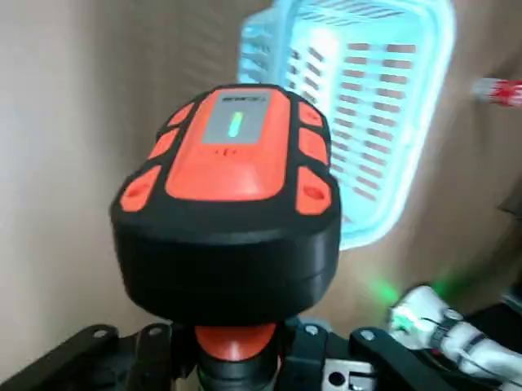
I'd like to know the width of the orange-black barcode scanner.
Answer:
0.057 m
